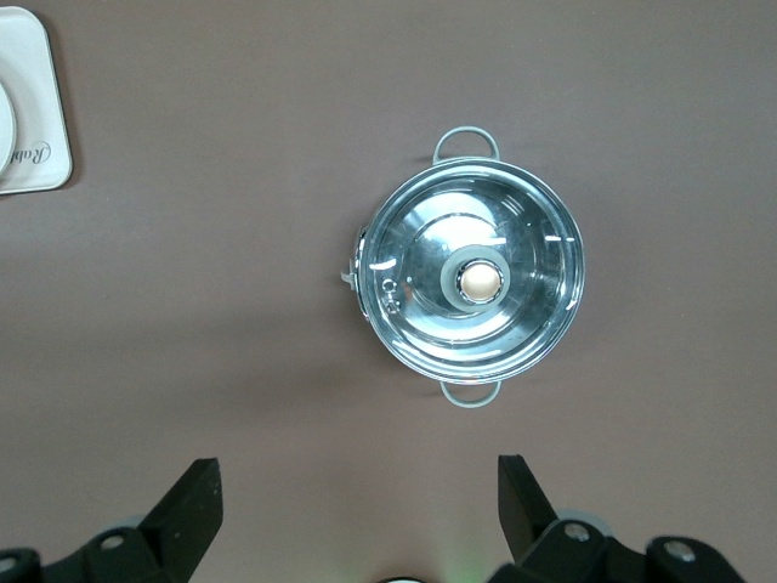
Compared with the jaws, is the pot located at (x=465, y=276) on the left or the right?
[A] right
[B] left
A
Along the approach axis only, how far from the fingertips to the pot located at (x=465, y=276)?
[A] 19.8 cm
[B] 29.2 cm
B
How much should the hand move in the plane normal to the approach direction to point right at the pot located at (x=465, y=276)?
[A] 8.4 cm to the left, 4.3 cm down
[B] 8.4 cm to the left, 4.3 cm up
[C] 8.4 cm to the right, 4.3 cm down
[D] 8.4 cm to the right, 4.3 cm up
D
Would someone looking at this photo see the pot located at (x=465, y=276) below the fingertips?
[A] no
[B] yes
A
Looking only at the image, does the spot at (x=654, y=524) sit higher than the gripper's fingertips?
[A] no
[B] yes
A
